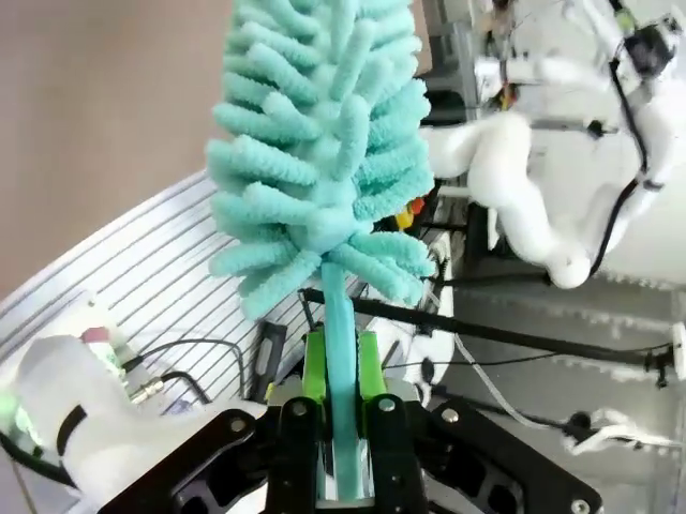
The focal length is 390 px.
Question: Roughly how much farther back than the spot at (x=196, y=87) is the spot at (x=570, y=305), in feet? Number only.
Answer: 9.1

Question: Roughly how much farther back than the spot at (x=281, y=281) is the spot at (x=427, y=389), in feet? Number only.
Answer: 3.8

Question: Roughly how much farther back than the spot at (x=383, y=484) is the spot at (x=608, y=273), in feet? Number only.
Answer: 10.6

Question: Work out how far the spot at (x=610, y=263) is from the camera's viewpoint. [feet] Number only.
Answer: 10.7

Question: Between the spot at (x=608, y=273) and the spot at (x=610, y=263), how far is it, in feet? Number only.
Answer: 0.4

